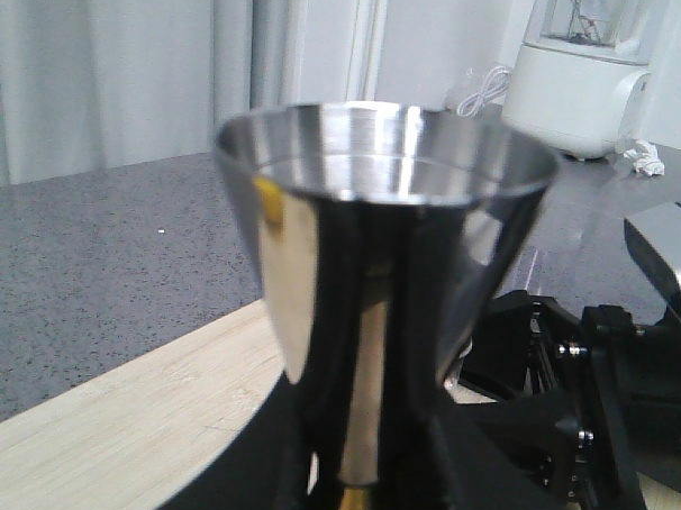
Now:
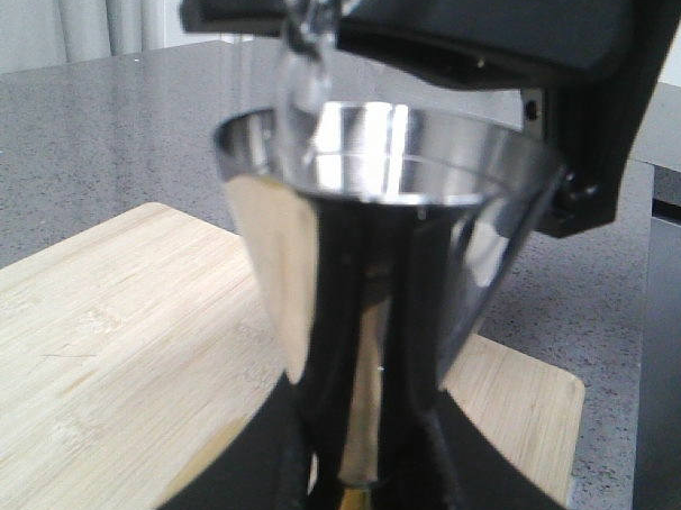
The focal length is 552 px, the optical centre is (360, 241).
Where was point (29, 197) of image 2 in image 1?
[186, 274]
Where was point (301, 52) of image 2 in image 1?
moved
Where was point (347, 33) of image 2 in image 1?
moved
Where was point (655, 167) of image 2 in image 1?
out of view
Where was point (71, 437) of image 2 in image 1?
hidden
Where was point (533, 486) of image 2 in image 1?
on the gripper
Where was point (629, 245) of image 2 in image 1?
out of view
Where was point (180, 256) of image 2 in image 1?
hidden
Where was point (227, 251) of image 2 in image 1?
hidden
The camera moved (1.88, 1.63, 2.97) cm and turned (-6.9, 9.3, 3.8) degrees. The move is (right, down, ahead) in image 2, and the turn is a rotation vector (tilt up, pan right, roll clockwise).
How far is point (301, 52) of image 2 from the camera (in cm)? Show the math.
Same point in image 1: it moved, so can't triangulate
Estimated depth ~ 9.3 cm
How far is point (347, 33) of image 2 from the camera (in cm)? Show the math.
Same point in image 1: it moved, so can't triangulate
Estimated depth ~ 11.7 cm
